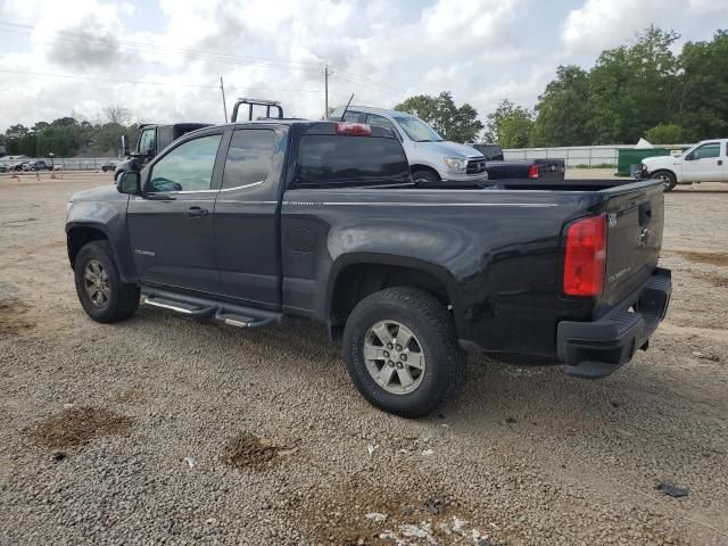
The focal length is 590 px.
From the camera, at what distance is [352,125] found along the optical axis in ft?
14.9

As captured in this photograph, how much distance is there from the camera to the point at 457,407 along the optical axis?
3.84 metres

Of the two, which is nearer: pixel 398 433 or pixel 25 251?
pixel 398 433

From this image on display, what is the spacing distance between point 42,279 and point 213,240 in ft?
14.2

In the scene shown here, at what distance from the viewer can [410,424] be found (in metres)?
3.60

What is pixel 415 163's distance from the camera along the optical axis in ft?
38.3

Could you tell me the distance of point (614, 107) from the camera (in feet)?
207

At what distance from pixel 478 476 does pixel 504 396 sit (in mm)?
1040

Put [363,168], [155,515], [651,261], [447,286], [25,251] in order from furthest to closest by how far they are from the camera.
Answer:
[25,251]
[363,168]
[651,261]
[447,286]
[155,515]

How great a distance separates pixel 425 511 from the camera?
9.11ft

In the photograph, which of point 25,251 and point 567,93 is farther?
point 567,93

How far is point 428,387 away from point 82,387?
247cm

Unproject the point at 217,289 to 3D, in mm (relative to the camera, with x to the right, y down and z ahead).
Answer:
(-1133, 128, 4594)

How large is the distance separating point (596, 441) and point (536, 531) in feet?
3.20

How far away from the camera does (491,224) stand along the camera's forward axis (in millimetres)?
3109

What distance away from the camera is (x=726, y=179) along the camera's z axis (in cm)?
1817

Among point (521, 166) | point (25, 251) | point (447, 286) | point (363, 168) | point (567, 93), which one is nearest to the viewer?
point (447, 286)

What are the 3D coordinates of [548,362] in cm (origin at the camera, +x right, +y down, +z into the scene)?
(100, 48, 319)

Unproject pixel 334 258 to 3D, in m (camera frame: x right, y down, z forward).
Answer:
(-0.18, -0.09, 3.74)

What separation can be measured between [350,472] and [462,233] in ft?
4.59

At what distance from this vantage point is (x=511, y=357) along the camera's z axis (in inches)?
128

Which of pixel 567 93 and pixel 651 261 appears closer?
pixel 651 261

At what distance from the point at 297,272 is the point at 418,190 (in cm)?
106
